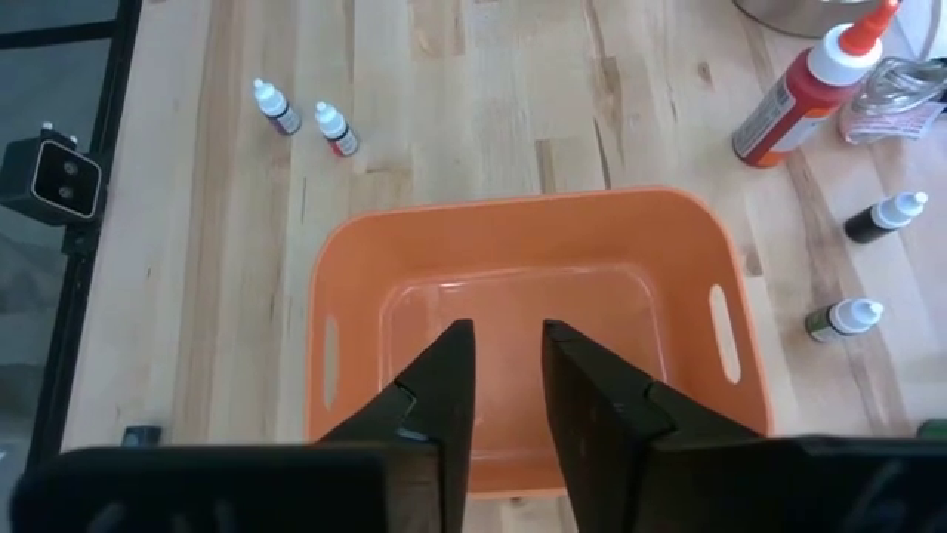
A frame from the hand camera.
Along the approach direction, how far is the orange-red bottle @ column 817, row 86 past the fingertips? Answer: 17.1 cm
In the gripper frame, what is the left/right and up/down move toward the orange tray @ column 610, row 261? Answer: right: 7.6 cm, down: 4.8 cm
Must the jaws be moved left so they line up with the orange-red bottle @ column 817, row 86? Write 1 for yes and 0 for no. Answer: 0
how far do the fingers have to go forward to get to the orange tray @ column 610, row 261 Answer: 18.6 cm
